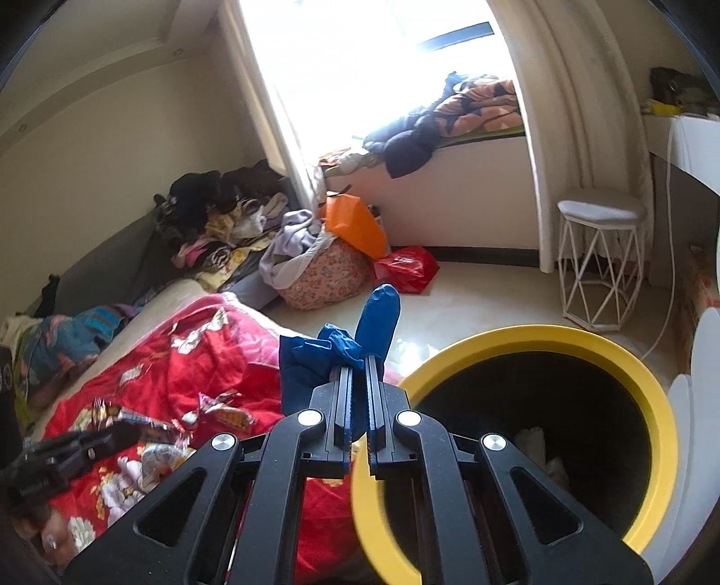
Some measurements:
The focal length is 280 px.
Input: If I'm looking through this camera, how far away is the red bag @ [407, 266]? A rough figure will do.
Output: 57 inches from the camera.
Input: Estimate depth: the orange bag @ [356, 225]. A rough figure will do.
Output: Roughly 58 inches.
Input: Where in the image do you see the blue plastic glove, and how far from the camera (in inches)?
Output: [333, 356], 5 inches
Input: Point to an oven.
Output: I can't tell, because I don't see any oven.
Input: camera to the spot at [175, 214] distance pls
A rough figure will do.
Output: About 58 inches.
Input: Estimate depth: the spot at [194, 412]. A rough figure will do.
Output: About 11 inches.
